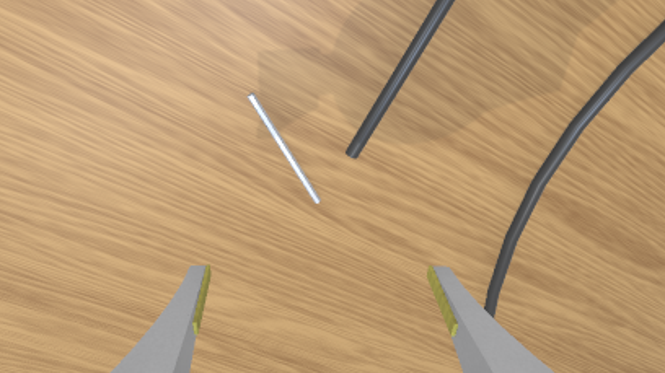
Prompt: Would you say the end effector should go up or down, in its camera view, to point directly at the driver bit at (282,147)?
Response: It has to go up to point at the driver bit at (282,147).

Prompt: Should the hand be moved left or right to match up with the driver bit at (282,147)?
Response: Left.

Prompt: Fingers closer to the spot at pixel (641,43) or the spot at pixel (38,114)?
Response: The spot at pixel (38,114).

Prompt: Along the gripper's pointing direction, would the driver bit at (282,147) lie beyond a 7.1 centimeters advance? Answer yes or no.
Response: no

